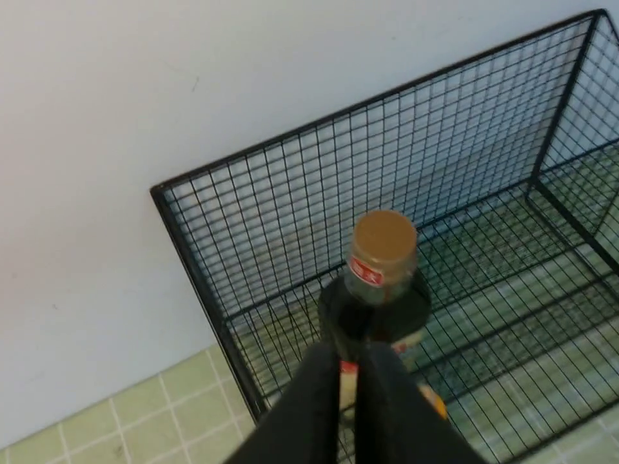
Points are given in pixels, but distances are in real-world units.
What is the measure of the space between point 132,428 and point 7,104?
0.351 meters

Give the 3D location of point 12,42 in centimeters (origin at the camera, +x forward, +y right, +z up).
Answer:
(27.0, -13.3, 8.5)

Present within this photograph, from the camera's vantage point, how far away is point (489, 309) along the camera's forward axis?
1.903 ft

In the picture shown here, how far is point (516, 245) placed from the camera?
0.619m

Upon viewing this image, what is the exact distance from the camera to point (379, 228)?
11.43 inches

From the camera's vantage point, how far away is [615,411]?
512 mm

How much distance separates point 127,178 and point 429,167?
0.262 meters

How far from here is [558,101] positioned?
520 mm

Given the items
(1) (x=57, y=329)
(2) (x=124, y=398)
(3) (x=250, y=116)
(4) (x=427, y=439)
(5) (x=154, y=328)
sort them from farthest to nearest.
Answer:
(2) (x=124, y=398) → (5) (x=154, y=328) → (1) (x=57, y=329) → (3) (x=250, y=116) → (4) (x=427, y=439)

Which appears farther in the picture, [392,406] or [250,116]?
[250,116]

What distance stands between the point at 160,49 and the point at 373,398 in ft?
0.855

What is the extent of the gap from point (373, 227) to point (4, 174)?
0.200 m

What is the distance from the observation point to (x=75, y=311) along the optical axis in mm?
442

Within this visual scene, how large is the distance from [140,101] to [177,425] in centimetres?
33.2

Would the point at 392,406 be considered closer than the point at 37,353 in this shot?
Yes

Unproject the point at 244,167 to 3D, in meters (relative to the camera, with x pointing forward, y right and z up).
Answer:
(0.403, -0.044, 0.044)

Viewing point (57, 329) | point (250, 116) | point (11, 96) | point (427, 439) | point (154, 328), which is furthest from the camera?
point (154, 328)

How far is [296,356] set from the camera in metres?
0.568

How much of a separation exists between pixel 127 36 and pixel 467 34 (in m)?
0.233

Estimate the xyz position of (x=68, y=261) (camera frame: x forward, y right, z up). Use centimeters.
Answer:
(39.8, -16.0, -2.0)

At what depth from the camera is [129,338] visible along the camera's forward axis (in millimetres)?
503

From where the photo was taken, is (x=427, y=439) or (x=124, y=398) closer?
(x=427, y=439)

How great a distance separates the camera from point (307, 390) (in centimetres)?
9.2
